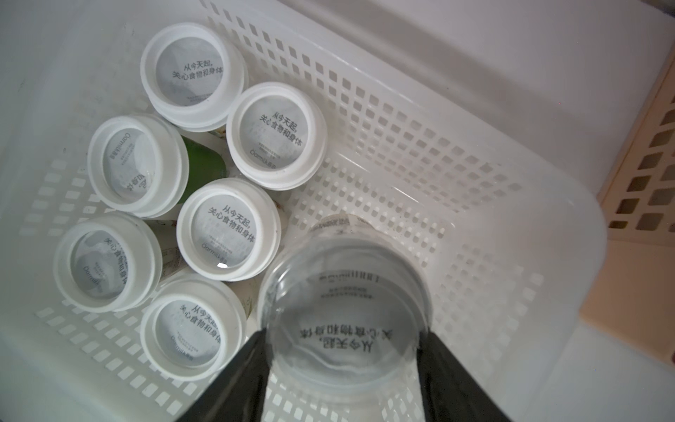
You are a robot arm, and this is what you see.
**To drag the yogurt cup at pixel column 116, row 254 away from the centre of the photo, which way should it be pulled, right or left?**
Left.

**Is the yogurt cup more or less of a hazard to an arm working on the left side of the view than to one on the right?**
More.

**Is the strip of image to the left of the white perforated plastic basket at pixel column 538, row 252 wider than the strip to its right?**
Yes.

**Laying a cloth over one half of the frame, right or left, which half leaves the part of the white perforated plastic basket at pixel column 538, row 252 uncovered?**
Left.

